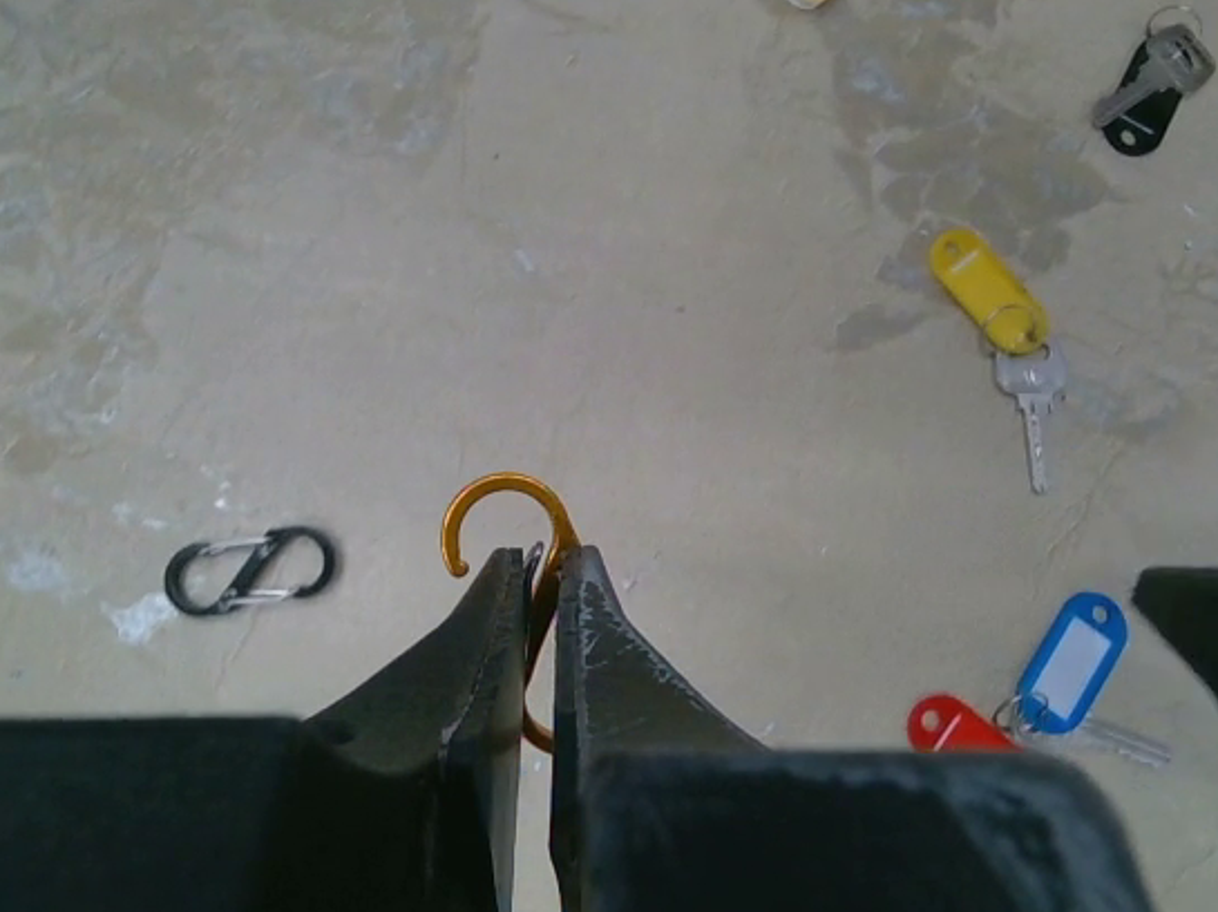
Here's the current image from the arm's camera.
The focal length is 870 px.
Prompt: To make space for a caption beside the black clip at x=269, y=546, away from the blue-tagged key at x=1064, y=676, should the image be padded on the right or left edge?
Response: Left.

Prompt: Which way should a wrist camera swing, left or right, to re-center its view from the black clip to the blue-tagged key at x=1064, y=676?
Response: Right.

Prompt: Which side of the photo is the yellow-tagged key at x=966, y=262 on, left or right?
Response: Right.

